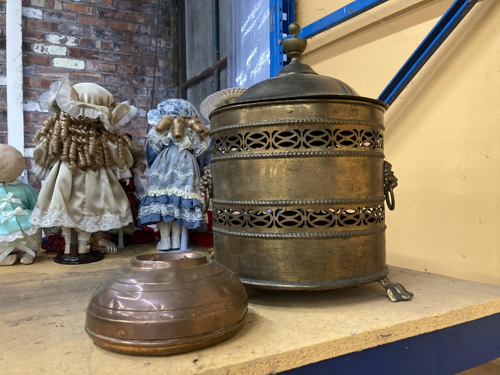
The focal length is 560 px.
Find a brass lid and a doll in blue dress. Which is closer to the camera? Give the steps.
Brass lid: at (298, 79), depth ≈ 89.6 cm
Doll in blue dress: at (175, 171), depth ≈ 139.9 cm
Depths: 89.6 < 139.9
Closer to the camera: brass lid
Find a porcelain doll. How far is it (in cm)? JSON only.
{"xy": [82, 163], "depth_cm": 128.5}
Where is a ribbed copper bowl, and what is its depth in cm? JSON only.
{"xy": [166, 305], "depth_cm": 72.1}
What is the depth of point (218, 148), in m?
0.93
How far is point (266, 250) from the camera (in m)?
0.86
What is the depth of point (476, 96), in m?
1.06
